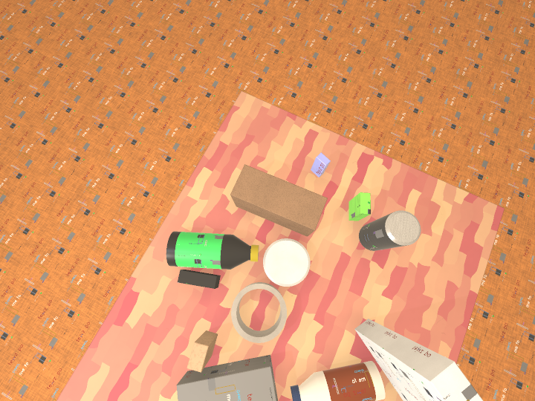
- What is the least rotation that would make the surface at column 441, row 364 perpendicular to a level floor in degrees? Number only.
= 0
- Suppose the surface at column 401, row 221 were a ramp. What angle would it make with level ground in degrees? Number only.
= 0
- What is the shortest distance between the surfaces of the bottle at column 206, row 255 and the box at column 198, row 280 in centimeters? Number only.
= 0.5
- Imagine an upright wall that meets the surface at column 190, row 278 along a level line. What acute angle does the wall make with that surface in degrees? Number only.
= 90
